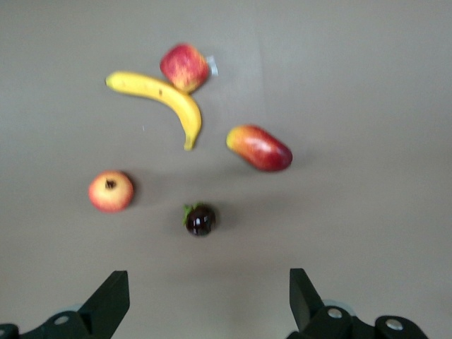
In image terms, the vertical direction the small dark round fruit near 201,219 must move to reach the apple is up.
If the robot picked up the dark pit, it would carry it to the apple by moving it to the right in the frame.
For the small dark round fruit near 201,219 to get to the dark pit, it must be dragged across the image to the left.
